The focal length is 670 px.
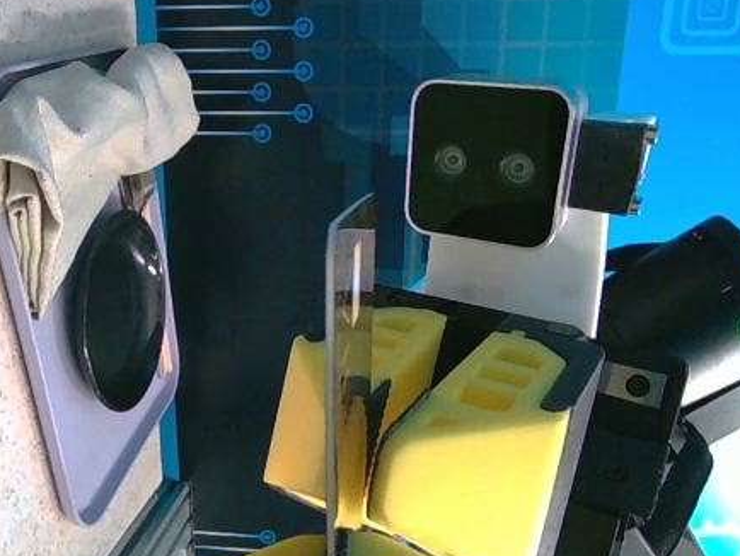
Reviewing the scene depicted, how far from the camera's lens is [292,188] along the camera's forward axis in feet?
2.088

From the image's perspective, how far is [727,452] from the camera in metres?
0.658

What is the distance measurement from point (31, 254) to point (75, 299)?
3.16 inches

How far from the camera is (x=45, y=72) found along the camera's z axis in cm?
37.3

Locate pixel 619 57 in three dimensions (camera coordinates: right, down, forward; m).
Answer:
(0.214, -0.189, 0.599)

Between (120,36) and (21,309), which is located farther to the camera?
(120,36)

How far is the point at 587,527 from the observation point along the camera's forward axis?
0.566 feet

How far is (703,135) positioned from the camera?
0.605 meters

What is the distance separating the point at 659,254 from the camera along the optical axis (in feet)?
0.835

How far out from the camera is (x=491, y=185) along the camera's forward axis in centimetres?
18.4

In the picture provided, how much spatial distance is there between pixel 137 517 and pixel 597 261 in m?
0.514

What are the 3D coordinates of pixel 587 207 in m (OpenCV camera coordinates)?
(0.056, -0.018, 0.178)

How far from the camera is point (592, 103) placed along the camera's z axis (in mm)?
605

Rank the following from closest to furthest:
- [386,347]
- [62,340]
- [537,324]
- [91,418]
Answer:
[386,347]
[537,324]
[62,340]
[91,418]

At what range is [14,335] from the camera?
374 millimetres

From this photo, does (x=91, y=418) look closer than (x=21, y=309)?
No

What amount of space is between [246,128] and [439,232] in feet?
1.557

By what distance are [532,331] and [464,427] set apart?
6.1cm

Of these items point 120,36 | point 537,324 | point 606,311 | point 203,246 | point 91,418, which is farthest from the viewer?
point 203,246

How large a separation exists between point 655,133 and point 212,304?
54.0cm

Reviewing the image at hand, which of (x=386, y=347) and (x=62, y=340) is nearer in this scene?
(x=386, y=347)

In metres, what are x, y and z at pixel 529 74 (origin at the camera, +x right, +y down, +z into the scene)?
(0.139, -0.178, 0.607)

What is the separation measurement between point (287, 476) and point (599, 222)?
0.108 metres
